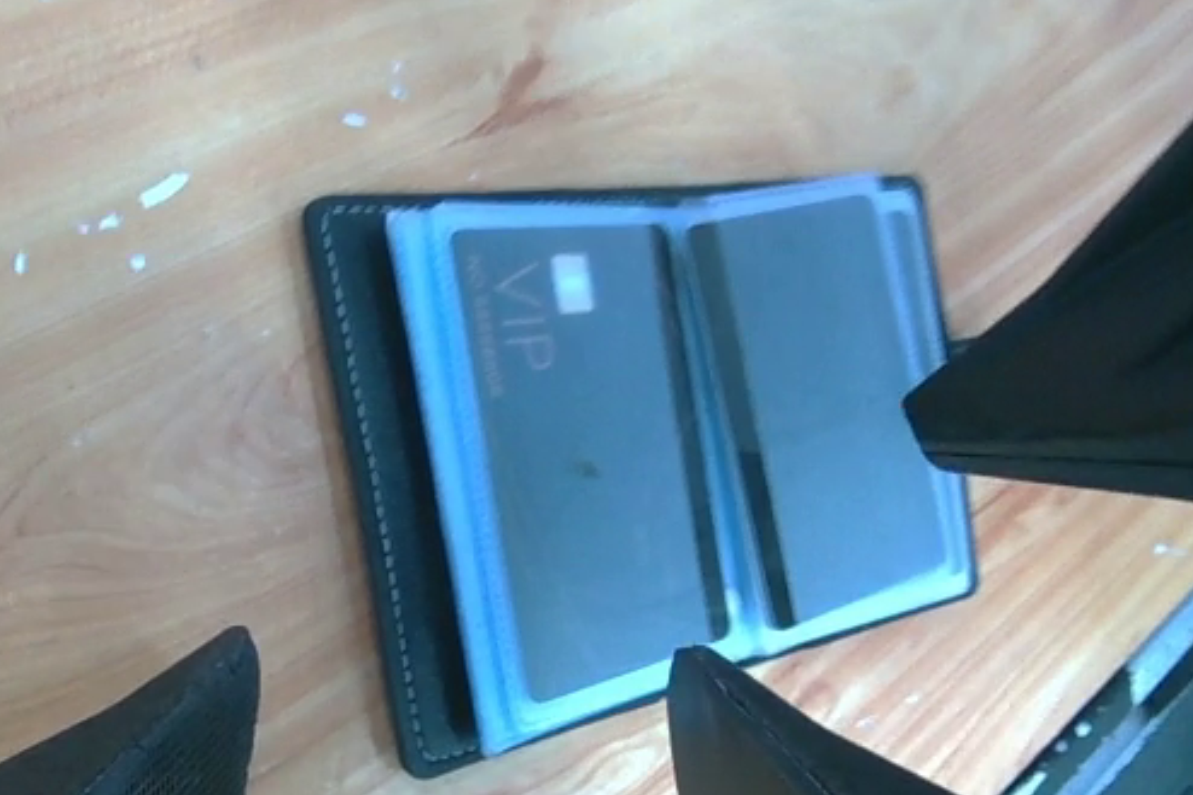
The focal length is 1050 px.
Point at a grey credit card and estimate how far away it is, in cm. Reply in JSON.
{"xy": [614, 578], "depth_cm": 20.0}
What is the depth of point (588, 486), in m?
0.197
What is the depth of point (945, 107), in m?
0.263
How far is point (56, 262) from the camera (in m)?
0.166
